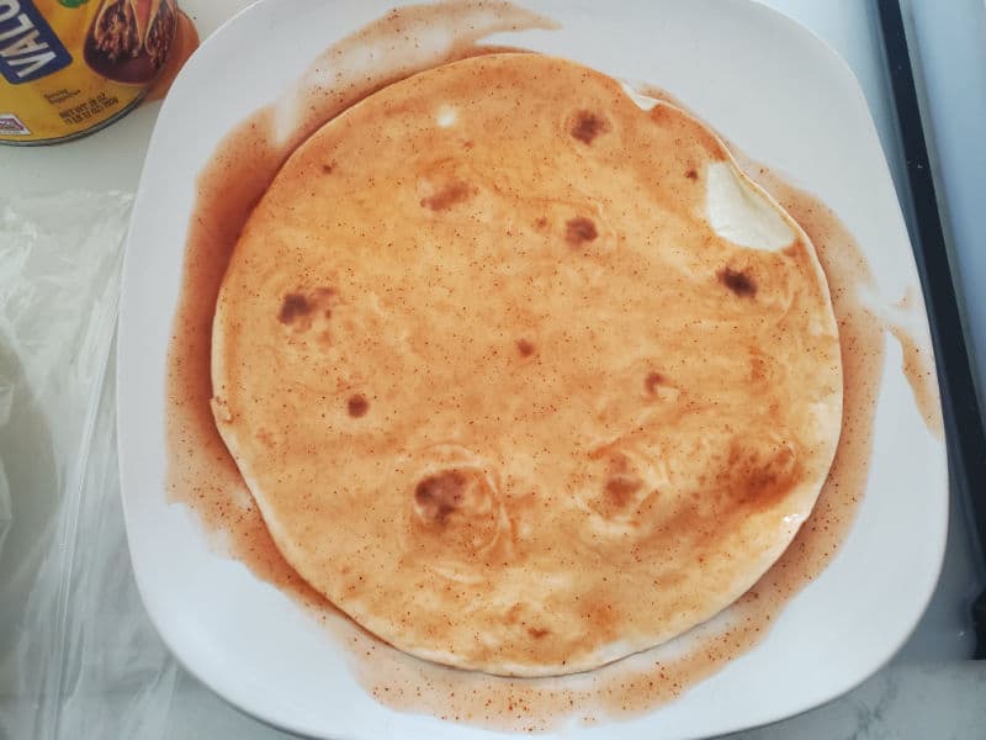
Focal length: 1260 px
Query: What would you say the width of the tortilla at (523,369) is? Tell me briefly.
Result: Around 200 mm across.
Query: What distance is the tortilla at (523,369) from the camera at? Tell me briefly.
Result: Depth: 402 mm.
